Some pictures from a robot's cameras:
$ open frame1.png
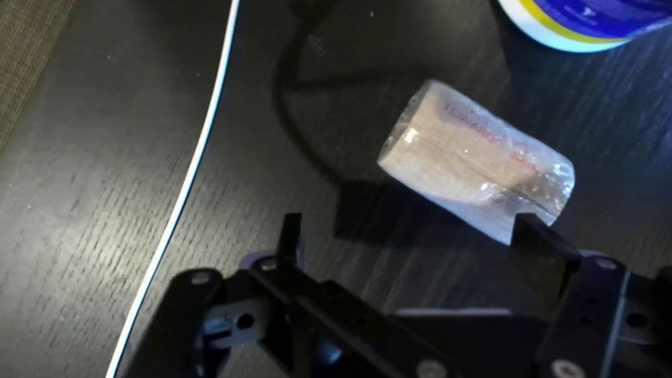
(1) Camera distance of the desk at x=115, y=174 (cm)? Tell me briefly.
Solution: Approximately 20.6 cm.
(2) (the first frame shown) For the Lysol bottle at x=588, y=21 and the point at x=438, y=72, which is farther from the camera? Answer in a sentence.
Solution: The point at x=438, y=72 is the more distant one.
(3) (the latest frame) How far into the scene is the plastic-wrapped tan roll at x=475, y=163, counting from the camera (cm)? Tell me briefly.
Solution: About 16.7 cm.
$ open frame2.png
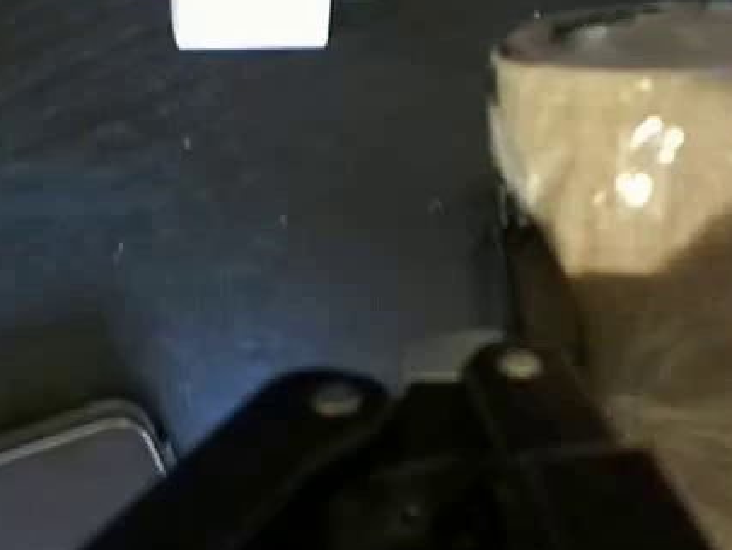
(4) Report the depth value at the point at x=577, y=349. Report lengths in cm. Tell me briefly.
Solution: Close to 14.2 cm.
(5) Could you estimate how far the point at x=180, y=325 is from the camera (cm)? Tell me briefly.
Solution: 42.6 cm, roughly.
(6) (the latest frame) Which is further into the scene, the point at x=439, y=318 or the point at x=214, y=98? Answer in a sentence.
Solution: I'd go with the point at x=439, y=318.
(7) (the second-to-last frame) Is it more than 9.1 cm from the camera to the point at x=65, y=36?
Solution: yes
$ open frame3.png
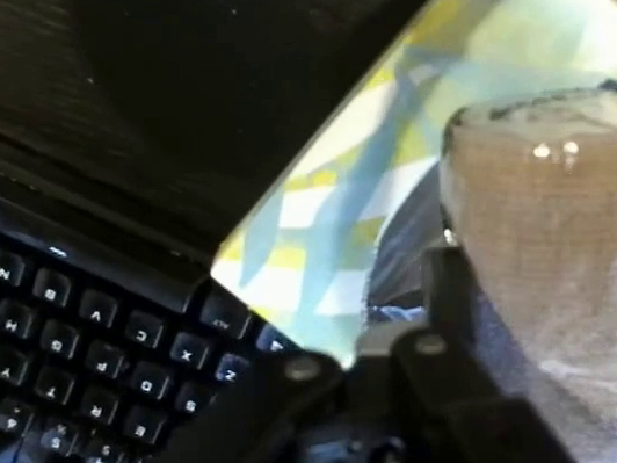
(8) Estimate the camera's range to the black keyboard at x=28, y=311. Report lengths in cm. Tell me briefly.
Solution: 34.1 cm, roughly.
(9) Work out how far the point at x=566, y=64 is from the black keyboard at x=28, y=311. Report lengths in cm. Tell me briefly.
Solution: approx 23.9 cm
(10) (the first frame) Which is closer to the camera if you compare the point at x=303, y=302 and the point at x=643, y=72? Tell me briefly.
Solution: The point at x=303, y=302, I think.
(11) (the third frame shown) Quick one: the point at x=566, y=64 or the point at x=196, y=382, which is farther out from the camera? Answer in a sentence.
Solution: The farther one is the point at x=196, y=382.
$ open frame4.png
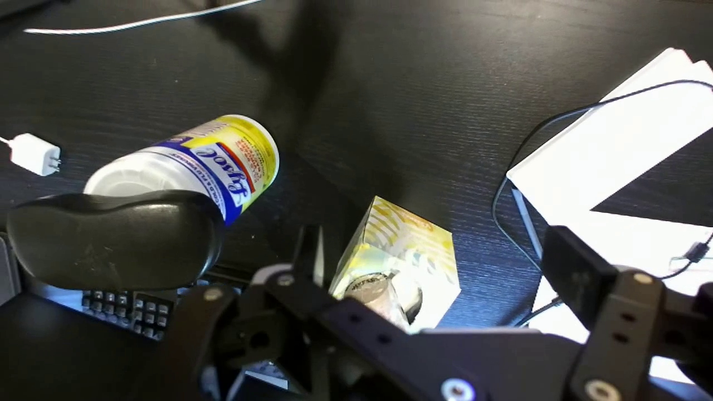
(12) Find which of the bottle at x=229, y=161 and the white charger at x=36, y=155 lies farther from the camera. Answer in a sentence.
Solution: That would be the white charger.
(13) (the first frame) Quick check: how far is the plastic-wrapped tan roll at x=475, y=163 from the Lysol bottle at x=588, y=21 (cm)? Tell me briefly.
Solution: Around 8.5 cm.
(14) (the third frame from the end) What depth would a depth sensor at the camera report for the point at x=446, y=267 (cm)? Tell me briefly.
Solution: About 43.7 cm.
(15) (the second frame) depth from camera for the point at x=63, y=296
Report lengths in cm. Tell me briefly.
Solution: Estimated at 41.0 cm.
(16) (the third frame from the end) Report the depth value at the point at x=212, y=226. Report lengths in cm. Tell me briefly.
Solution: Estimated at 41.0 cm.
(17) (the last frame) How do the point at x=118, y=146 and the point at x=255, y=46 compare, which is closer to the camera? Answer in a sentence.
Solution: The point at x=255, y=46 is nearer the lens.
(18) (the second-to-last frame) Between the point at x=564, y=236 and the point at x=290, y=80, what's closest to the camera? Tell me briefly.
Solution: The point at x=564, y=236, I think.
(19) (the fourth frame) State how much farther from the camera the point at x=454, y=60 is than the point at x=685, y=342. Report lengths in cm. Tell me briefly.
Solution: Just about 34.2 cm.
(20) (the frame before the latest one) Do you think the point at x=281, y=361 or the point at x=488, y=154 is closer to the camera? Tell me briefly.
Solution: Looks like the point at x=281, y=361.
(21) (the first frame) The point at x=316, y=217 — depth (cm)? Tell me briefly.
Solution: About 21.1 cm.
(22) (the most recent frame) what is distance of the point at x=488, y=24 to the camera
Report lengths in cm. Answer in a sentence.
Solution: I'd say 43.6 cm.
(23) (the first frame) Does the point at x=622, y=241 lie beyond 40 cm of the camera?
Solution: no
